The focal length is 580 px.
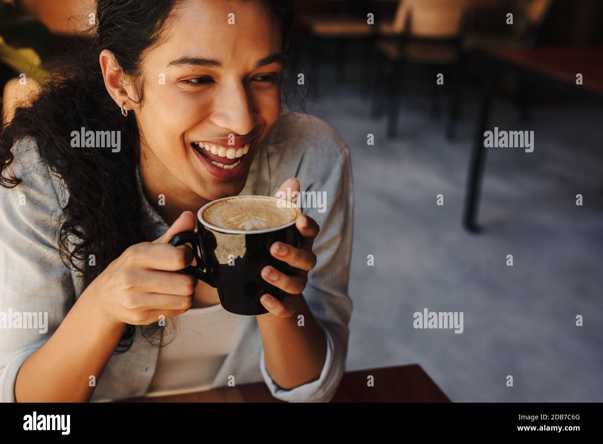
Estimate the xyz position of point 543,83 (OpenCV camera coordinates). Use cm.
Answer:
(79, -45, 188)

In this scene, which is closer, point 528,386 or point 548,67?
point 528,386

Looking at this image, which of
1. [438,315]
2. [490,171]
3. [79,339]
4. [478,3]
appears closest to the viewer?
[79,339]

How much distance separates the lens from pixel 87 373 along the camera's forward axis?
55 cm

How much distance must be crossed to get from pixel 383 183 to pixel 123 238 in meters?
2.20

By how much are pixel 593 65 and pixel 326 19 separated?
2.54 metres

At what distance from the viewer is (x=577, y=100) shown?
14.1 feet

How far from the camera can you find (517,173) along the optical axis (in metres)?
2.96

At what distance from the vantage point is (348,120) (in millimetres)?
3576

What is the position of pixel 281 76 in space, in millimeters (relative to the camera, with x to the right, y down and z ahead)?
(-19, -140, 555)

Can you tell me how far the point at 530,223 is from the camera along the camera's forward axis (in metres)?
2.46

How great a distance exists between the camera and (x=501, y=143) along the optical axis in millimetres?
3205

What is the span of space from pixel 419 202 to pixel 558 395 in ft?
3.95

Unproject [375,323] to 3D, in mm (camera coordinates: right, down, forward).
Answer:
(227, 311, 1772)

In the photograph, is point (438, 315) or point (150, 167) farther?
point (438, 315)

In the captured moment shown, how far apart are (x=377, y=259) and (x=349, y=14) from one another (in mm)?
3694

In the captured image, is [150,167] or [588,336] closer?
[150,167]

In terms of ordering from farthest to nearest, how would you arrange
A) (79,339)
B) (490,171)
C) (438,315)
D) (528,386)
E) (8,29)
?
1. (490,171)
2. (438,315)
3. (528,386)
4. (8,29)
5. (79,339)

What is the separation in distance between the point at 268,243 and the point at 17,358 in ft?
1.01

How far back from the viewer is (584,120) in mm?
3891

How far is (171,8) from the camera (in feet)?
1.66

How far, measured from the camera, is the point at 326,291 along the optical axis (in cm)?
70
